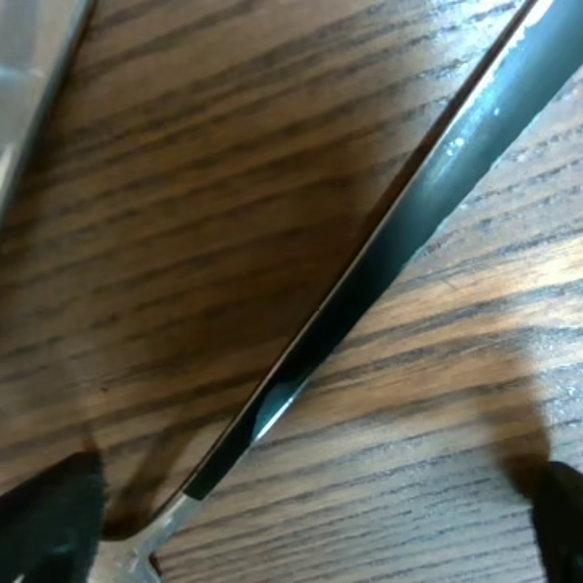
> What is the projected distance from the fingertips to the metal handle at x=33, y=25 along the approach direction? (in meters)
0.008 m.
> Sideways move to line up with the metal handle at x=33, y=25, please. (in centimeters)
Left 3.8 cm.
